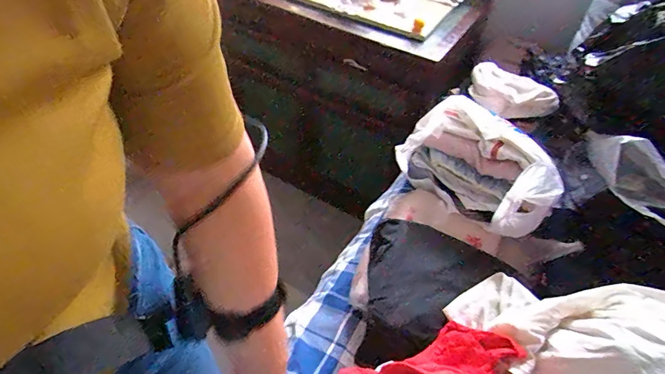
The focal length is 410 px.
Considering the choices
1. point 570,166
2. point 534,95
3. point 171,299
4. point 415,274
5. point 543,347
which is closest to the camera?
point 171,299

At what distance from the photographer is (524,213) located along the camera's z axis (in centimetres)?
66.5

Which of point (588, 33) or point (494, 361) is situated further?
point (588, 33)

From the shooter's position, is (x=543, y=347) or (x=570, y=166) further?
(x=570, y=166)

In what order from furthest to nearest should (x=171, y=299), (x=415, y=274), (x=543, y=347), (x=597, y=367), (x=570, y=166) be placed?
(x=570, y=166), (x=415, y=274), (x=543, y=347), (x=597, y=367), (x=171, y=299)

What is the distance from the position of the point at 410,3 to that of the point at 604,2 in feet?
1.53

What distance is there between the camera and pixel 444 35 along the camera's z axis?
109.5 cm

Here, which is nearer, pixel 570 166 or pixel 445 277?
pixel 445 277

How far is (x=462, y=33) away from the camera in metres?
1.08

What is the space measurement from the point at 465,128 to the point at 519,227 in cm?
19.7

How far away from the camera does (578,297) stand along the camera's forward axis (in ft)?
1.74

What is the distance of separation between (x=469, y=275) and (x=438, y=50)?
2.239ft

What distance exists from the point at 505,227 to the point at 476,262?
0.273ft

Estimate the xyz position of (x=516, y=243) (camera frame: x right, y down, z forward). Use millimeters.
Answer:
(311, 96, 688)

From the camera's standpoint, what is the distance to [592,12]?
3.035 ft

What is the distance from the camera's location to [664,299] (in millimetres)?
487

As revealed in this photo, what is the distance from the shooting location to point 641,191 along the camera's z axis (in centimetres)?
69.1

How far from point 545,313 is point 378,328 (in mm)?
227

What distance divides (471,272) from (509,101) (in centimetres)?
47.7

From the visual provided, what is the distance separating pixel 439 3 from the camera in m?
1.15

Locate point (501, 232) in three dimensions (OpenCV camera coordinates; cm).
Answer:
(29.1, 7.9, 70.1)

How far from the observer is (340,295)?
677 mm

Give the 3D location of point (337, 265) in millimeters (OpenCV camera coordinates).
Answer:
(9, 143, 748)
